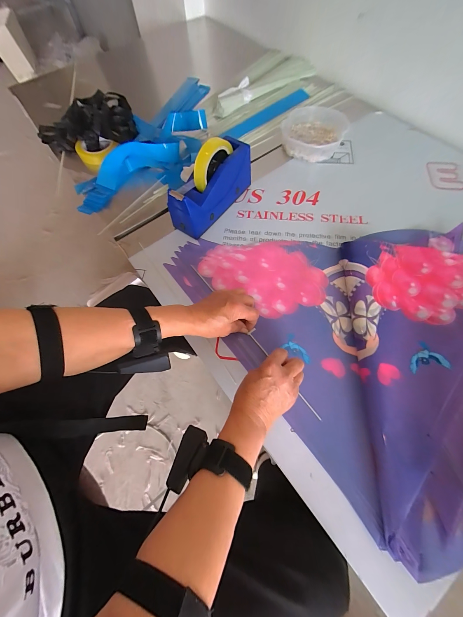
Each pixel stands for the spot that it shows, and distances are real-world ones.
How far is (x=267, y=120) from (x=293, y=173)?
234 millimetres

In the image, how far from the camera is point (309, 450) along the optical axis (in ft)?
1.165

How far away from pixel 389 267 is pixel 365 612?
0.882 metres

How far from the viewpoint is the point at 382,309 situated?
40.5cm

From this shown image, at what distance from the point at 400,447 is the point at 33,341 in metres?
0.460

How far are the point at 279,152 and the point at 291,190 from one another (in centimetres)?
15.1

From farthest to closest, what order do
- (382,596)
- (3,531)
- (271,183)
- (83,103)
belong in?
(83,103) > (271,183) > (382,596) > (3,531)

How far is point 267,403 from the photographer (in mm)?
321

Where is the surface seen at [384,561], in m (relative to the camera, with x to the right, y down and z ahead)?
(0.190, 0.313, 0.297)

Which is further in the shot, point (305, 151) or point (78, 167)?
point (78, 167)

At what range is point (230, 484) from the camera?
0.253 m

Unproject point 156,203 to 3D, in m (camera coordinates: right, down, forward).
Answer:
(-0.176, -0.246, 0.565)

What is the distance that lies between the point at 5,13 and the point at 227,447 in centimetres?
293.0

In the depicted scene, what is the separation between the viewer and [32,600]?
14.8 centimetres

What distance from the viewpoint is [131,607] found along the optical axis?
0.178m

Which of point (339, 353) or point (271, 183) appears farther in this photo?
point (271, 183)

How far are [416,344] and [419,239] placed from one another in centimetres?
22.7

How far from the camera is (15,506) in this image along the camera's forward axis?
0.555 feet

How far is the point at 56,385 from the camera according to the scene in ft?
0.982

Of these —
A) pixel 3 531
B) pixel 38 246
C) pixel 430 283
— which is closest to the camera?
pixel 3 531

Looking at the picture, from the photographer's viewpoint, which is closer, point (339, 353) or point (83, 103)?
point (339, 353)

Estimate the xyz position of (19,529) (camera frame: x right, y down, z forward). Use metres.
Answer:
(-0.143, 0.149, 0.162)

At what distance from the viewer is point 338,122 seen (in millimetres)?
607
